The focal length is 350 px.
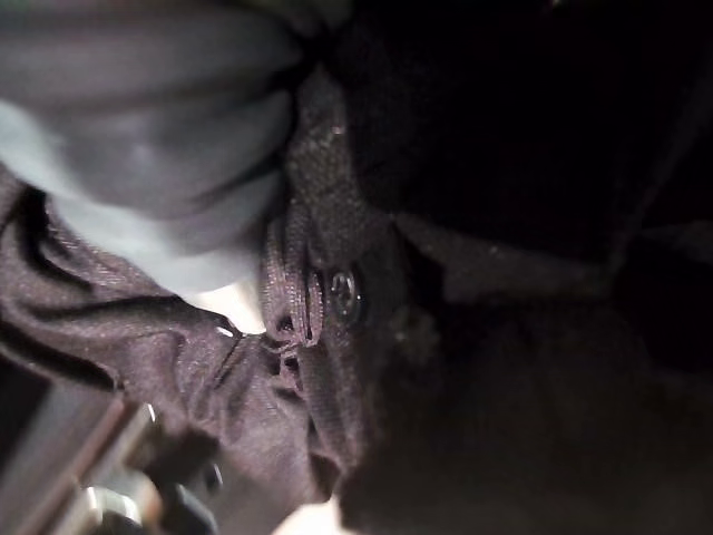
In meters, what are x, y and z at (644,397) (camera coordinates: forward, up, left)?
(0.065, -0.021, -0.056)

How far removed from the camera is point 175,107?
54 mm

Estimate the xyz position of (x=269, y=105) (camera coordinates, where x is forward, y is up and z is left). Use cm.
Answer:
(6.3, 3.2, 1.3)

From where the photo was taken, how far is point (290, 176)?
0.248 feet

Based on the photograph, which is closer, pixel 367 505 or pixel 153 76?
pixel 153 76

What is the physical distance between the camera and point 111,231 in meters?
0.074

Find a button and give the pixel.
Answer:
[342, 292]

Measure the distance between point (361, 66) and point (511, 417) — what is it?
73 mm

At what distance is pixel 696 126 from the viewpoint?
0.072 meters

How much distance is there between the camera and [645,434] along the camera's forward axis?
0.060 m

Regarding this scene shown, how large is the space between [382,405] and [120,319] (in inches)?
2.97

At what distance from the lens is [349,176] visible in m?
0.074

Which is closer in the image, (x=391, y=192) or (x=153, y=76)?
(x=153, y=76)

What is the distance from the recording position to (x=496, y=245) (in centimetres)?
7.6

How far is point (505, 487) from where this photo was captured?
0.204ft

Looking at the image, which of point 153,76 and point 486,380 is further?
point 486,380

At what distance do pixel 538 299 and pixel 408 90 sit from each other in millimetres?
53

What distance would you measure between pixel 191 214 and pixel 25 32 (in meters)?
0.034
